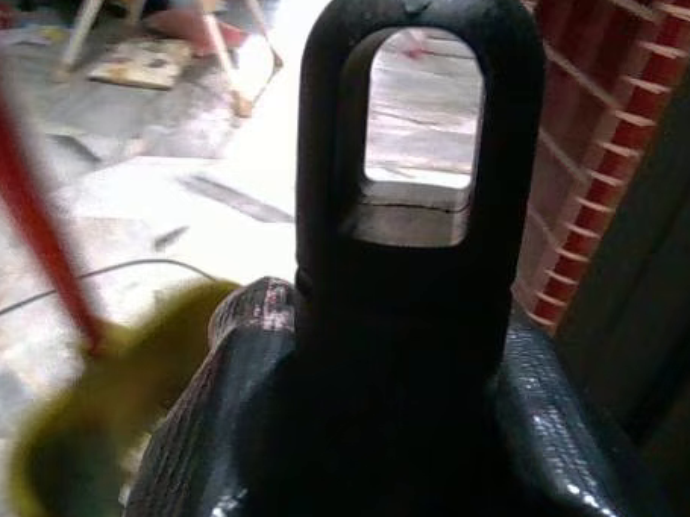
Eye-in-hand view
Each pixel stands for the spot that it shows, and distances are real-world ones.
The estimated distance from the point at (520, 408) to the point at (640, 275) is 39.6 centimeters.
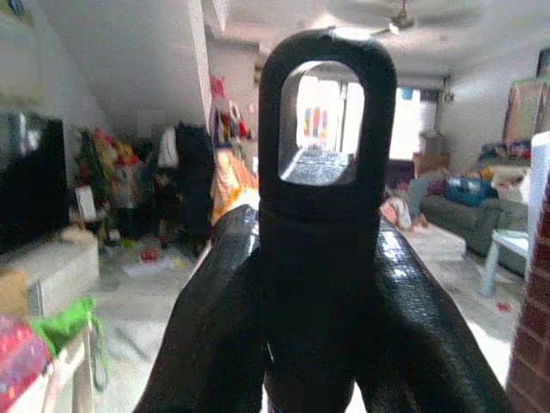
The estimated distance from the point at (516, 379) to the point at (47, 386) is 96.6 centimeters.
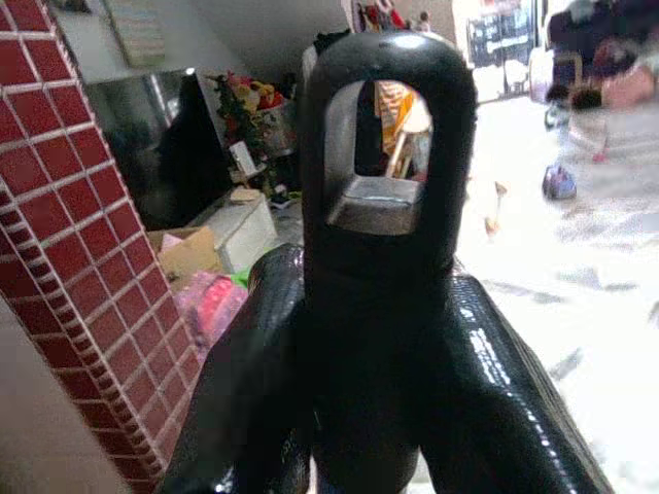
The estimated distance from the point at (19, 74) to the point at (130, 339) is 31.8 centimeters.
